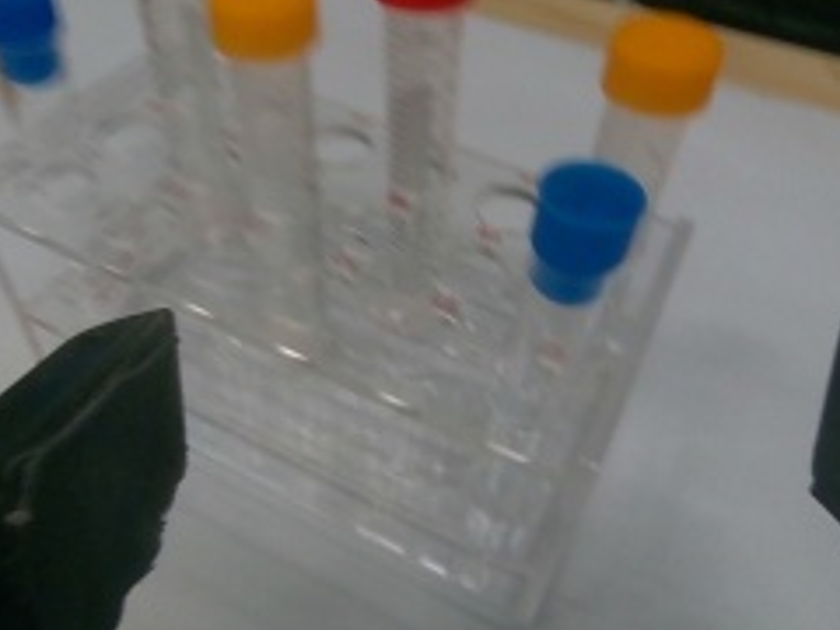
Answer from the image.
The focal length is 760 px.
1. Give the true size of the blue cap seen at (589, 194) along its longest axis.
approximately 2.1 centimeters
2. Please tell me the depth of the blue cap seen at (589, 194) as seen from the camera.
approximately 11.3 centimeters
3. Let me know whether the blue cap seen at (589, 194) exceeds 3 centimeters in width. Answer yes or no.
no
